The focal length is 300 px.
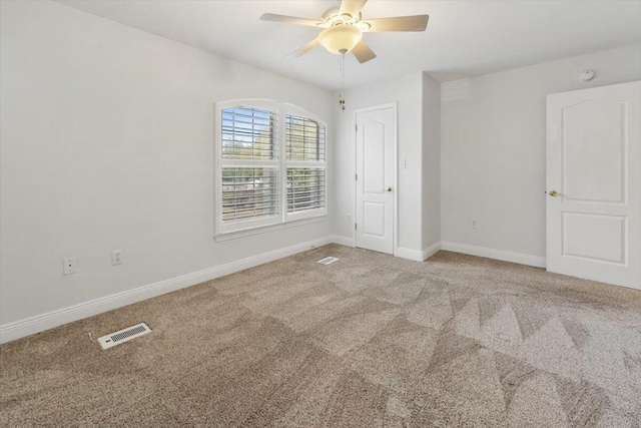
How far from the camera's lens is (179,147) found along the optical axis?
3.13 metres

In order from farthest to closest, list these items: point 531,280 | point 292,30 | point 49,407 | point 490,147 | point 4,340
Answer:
point 490,147
point 531,280
point 292,30
point 4,340
point 49,407

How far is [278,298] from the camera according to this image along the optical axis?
2951 mm

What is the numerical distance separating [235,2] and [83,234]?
226 cm

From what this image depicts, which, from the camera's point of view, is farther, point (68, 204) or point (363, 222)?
point (363, 222)

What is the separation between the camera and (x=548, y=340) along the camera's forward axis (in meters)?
2.17

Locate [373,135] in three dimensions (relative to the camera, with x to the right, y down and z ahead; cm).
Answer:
(79, -117, 456)

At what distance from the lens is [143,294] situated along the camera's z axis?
291 centimetres

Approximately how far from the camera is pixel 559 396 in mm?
1615

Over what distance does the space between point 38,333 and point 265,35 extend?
3.14 m

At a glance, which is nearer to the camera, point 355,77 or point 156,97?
point 156,97

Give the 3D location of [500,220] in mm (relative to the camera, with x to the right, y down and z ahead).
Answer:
(2478, 83, 4180)

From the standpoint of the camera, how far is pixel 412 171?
418 centimetres

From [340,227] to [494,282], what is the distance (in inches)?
95.4

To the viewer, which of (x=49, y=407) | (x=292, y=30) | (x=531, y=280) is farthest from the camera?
(x=531, y=280)

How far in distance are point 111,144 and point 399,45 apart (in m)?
2.93

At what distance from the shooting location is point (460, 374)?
70.8 inches

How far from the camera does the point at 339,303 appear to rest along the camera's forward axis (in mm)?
2824

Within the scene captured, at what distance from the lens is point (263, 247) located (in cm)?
406

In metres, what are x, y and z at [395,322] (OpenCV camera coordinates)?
(0.60, 0.87, 2.45)

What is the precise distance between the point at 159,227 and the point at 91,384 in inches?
61.2

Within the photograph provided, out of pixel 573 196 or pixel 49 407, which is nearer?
pixel 49 407

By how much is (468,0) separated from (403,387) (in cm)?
280
